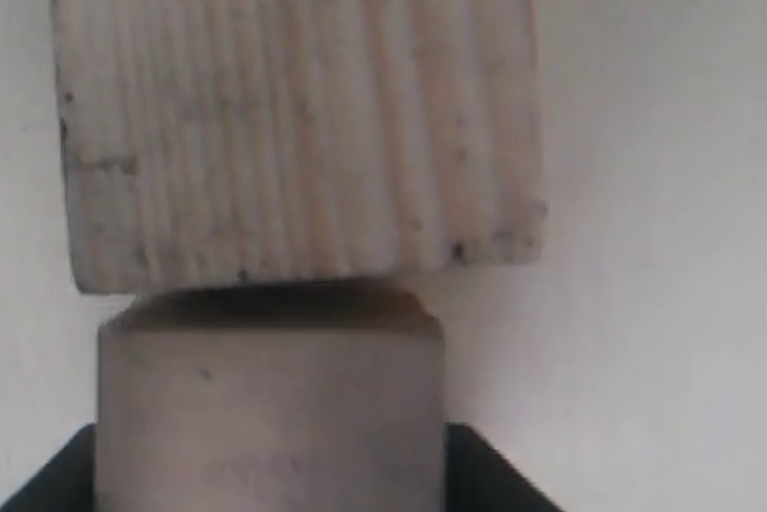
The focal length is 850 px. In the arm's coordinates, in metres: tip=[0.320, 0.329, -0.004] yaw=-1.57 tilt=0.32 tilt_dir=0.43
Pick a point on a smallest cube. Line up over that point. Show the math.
Smallest cube: at (268, 481)
Spot straight below the gripper: (269, 476)
Gap right in the image ≈ 0.003 m
Gap up in the image ≈ 0.008 m
Image right, in the arm's axes = (cos(yaw), sin(yaw)) = (cos(-1.57), sin(-1.57)) = (0.001, -1.000)
Image up, in the arm's axes = (-sin(yaw), cos(yaw)) = (1.000, 0.001)
Move = gap right · image right + gap up · image up = 0.003 · (0.001, -1.000) + 0.008 · (1.000, 0.001) = (0.008, -0.003) m
Goal = tip + move = (0.320, 0.329) + (0.008, -0.003) = (0.328, 0.326) m
Distance to move = √(0.008² + (-0.003)²) = 0.009 m
Lined up before moving (within 0.02 m)? 0.009 < 0.02, so yes
